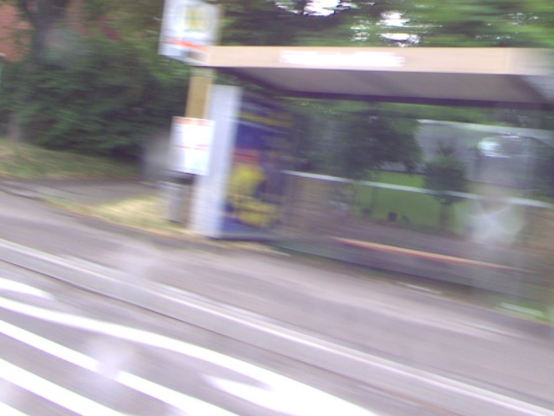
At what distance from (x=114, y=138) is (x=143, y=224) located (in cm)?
833

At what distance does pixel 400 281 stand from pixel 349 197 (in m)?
2.57

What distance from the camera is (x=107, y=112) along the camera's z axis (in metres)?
17.7

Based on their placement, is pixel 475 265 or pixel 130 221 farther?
pixel 130 221

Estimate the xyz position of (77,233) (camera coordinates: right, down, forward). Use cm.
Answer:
(-259, 30, 914)

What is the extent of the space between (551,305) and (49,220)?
7005mm

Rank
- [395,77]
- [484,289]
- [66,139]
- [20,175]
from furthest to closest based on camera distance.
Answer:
[66,139]
[20,175]
[484,289]
[395,77]

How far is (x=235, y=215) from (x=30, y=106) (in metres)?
11.7

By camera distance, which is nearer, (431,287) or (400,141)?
(431,287)

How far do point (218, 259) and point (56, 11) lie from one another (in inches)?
541

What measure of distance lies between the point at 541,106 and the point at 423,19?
2.68 metres

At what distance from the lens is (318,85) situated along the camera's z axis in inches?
335

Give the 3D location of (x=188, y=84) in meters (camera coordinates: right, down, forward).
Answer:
(-2.43, -3.36, 18.80)

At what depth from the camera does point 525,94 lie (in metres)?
6.06

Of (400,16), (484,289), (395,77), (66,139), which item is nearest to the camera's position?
(395,77)

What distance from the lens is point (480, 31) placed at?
8.64m

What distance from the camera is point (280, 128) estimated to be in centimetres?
926

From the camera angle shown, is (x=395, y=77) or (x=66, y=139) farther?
(x=66, y=139)

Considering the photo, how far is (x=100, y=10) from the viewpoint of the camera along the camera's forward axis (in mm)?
15087

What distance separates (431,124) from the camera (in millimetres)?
9285

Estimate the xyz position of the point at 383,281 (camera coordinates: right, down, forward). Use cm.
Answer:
(137, 90, 828)

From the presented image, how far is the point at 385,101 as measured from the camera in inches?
337

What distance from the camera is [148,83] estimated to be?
19.1 m
